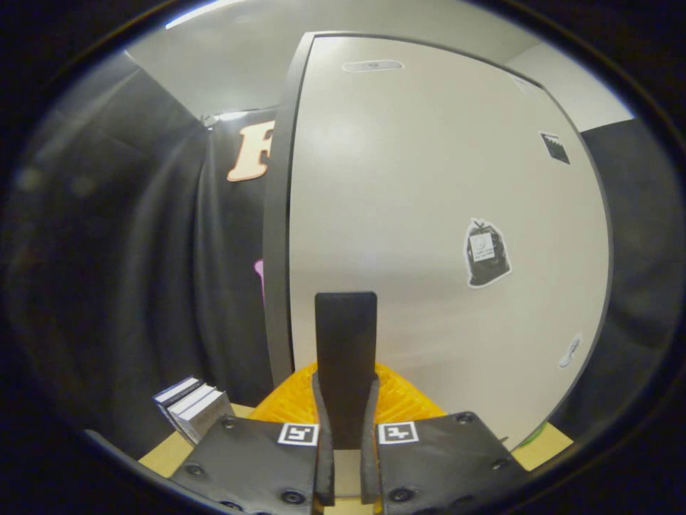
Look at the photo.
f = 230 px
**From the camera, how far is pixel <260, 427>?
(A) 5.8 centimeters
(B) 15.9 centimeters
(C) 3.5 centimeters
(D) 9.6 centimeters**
A

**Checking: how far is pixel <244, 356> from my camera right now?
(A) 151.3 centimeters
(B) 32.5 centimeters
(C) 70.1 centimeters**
C

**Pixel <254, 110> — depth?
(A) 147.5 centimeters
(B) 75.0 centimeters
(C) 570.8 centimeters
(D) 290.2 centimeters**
B

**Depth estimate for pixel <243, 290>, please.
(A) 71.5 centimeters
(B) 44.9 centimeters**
A

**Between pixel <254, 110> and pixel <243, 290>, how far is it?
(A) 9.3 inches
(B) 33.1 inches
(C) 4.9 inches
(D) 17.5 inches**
B

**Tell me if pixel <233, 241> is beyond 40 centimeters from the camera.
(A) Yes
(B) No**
A

